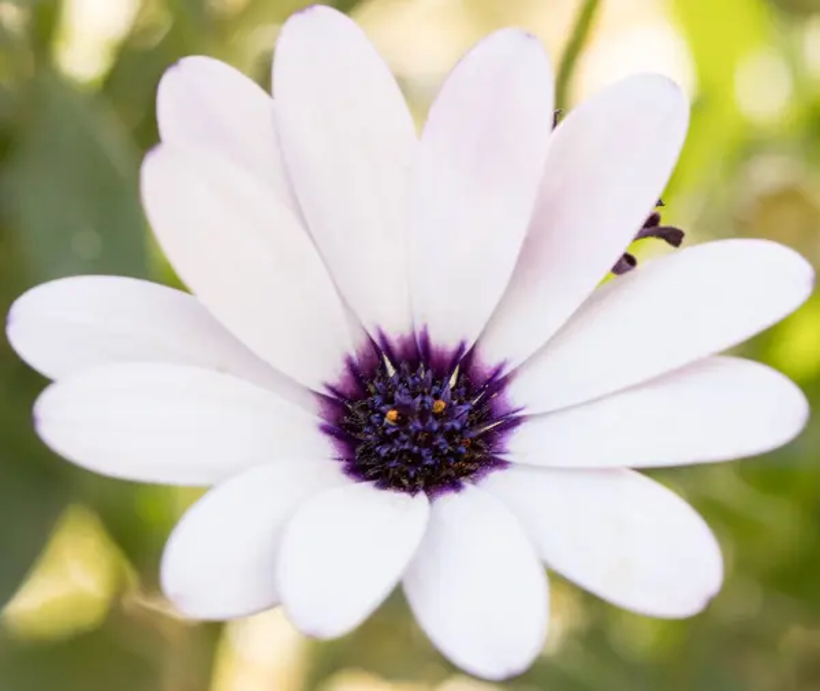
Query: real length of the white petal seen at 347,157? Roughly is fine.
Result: 1in
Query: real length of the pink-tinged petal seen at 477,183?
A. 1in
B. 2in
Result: A
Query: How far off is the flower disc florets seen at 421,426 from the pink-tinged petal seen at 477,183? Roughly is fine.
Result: 1in
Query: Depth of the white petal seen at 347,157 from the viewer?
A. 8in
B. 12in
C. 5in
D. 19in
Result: C
